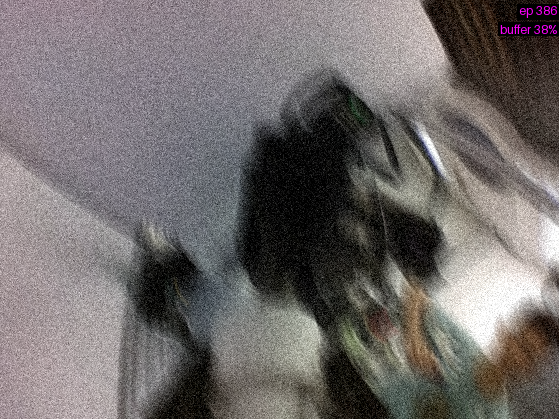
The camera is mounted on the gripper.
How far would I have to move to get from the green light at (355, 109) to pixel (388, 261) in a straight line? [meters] 0.166 m
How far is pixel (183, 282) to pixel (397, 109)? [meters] 0.677 m
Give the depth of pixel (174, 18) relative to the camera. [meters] 0.504 m
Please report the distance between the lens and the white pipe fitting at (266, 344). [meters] 0.077 m
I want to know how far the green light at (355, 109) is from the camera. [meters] 0.262 m
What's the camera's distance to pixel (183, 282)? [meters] 0.574 m
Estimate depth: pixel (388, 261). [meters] 0.150 m
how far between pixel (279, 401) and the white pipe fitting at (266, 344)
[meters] 0.017 m
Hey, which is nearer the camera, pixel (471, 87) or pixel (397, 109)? Pixel (397, 109)
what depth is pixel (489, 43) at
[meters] 1.593 m
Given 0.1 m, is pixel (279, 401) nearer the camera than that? Yep
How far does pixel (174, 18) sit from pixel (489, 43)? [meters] 2.287 m
